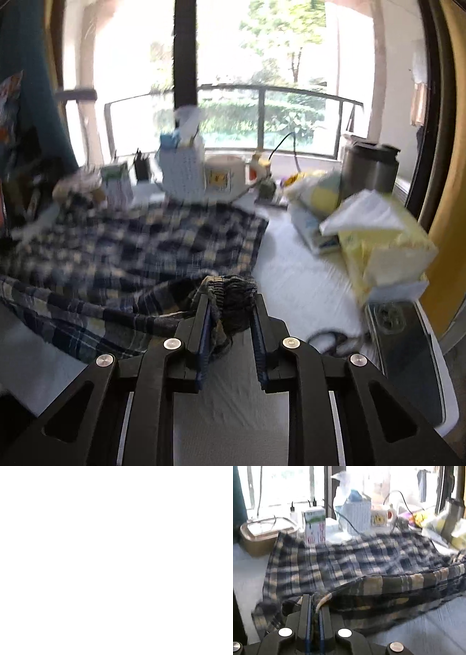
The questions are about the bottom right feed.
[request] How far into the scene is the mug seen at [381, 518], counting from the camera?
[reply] 24.1 inches
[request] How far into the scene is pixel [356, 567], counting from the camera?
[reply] 15.4 inches
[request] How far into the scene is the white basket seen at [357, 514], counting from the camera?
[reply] 21.7 inches
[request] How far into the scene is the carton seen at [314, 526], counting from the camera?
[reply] 18.6 inches
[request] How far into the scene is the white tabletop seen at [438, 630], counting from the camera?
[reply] 9.6 inches
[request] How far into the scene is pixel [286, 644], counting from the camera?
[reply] 2.7 inches
